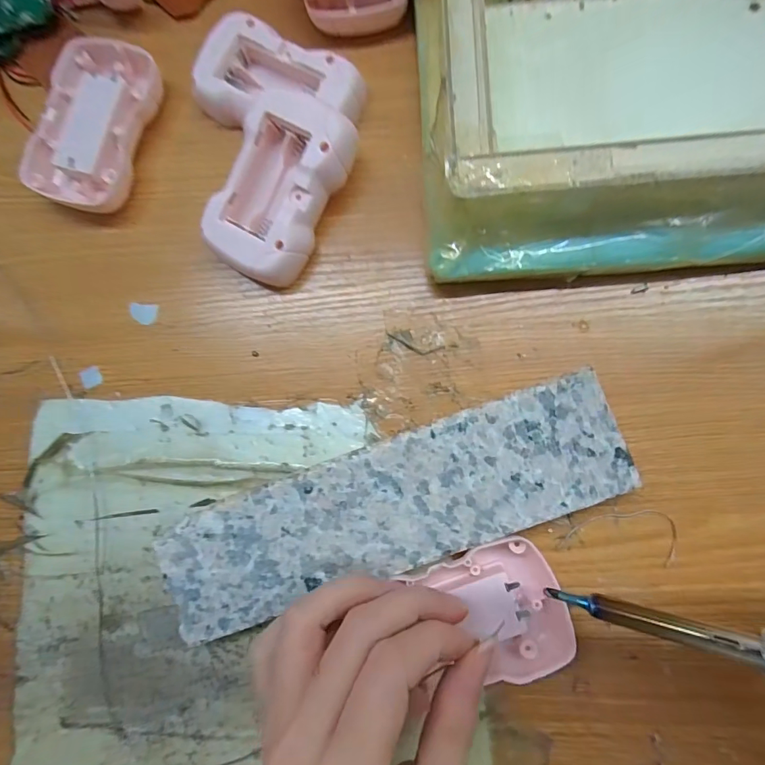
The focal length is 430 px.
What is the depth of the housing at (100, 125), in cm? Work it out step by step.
Endpoints: (121, 41), (66, 206)
Real size ≈ 9.3 cm
Size in pixels = sqrt((121 - 66)^2 + (206 - 41)^2) = 174 px
Depth = focal length * real size / size in pixels = 430 * 9.3 / 174 = 23.0 cm
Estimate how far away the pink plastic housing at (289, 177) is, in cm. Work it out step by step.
Endpoints: (316, 99), (239, 272)
Real size ≈ 9.2 cm
Size in pixels = sqrt((316 - 239)^2 + (272 - 99)^2) = 189 px
Depth = focal length * real size / size in pixels = 430 * 9.2 / 189 = 20.9 cm
